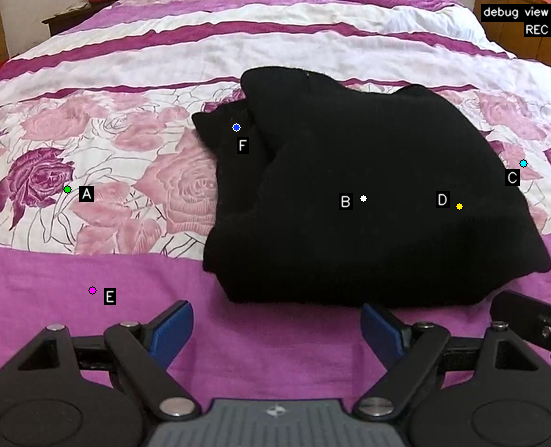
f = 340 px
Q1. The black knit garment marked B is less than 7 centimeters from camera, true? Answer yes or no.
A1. No

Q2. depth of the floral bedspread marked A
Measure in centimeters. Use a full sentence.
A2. The depth at the floral bedspread marked A is 23.3 centimeters.

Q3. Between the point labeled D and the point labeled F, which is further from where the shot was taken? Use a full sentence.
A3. Of the pair the point labeled F and the point labeled D, the one farther out is the point labeled F.

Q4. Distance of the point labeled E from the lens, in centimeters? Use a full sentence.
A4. The depth of the point labeled E is 17.7 centimeters.

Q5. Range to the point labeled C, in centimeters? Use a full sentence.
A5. The point labeled C lies at roughly 28.8 centimeters from the camera.

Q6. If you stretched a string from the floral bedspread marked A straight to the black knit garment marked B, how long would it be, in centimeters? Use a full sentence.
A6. Taking depth into account, the floral bedspread marked A and the black knit garment marked B are 22.3 centimeters apart.

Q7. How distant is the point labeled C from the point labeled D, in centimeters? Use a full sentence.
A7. The distance separating the point labeled D and the point labeled C is roughly 22.0 centimeters.

